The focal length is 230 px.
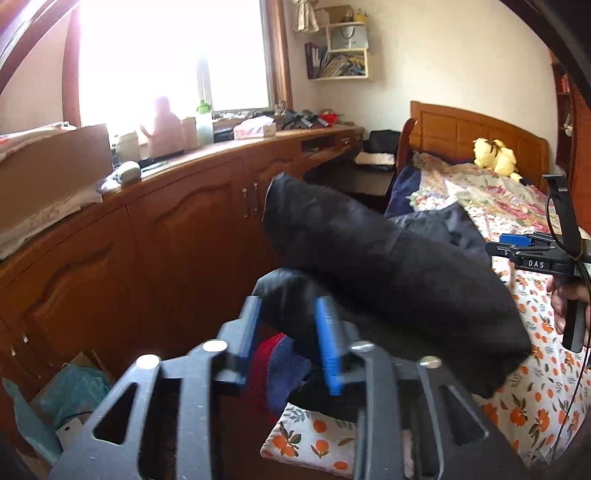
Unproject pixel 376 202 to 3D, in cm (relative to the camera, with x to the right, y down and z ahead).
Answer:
(43.5, -22.9, 107.4)

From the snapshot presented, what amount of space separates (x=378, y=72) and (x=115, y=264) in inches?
87.30

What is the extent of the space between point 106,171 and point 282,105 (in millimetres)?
1382

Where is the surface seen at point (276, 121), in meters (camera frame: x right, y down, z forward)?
(-0.086, -0.805, 1.284)

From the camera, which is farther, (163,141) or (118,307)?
(163,141)

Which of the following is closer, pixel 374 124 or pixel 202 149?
pixel 202 149

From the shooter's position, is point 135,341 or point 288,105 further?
point 288,105

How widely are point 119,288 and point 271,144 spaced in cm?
65.6

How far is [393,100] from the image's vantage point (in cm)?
153.2

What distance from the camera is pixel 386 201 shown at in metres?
1.028

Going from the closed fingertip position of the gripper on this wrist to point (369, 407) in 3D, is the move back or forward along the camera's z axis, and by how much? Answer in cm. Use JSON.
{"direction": "back", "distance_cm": 8.3}

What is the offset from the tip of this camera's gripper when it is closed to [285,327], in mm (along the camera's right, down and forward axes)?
(-2, 19, 19)

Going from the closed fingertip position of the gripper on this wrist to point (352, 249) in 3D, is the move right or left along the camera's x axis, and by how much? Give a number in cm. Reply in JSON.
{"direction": "right", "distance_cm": 4.1}

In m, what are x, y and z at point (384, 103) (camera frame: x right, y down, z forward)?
(0.838, -1.274, 1.585)

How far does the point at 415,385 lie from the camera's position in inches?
2.27

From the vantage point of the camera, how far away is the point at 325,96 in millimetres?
1794

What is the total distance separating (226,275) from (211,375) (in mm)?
646

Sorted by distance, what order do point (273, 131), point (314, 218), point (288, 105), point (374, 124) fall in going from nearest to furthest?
point (314, 218), point (273, 131), point (288, 105), point (374, 124)

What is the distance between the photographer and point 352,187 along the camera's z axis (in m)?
1.220

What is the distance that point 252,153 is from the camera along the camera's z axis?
67.9 centimetres

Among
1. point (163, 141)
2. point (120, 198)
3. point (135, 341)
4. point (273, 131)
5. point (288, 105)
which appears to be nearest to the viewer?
point (120, 198)

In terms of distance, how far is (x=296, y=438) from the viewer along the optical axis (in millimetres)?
210

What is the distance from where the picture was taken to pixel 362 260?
14.1 cm

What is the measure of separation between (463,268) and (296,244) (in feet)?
0.402

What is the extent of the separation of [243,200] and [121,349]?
0.554 meters

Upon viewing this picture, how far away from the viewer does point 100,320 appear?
34.2cm

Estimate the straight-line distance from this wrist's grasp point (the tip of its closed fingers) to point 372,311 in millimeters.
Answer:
62
